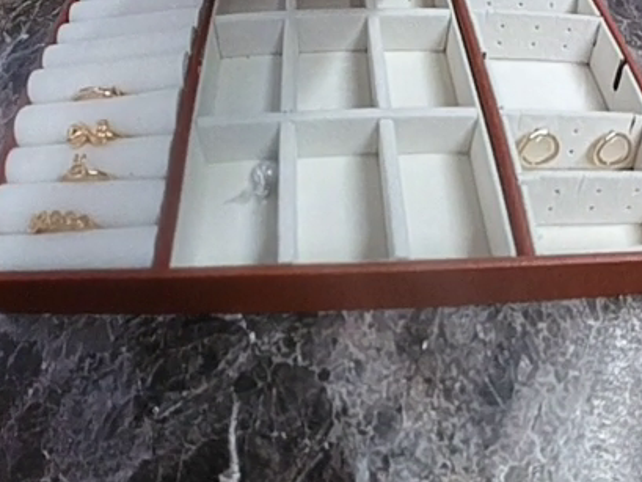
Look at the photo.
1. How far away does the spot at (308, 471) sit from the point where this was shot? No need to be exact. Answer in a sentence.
Its depth is about 0.13 m.
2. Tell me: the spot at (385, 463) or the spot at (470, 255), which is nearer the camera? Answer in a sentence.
I'd say the spot at (385, 463).
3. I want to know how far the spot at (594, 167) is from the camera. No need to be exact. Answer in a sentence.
Its depth is about 0.16 m.
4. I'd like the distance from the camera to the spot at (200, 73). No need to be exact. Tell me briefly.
Approximately 0.16 m.
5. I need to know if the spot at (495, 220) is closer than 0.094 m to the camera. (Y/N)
N
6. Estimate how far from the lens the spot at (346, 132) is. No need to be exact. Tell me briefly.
Roughly 0.15 m from the viewpoint.
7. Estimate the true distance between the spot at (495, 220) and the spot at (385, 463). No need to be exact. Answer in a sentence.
The distance is about 0.07 m.
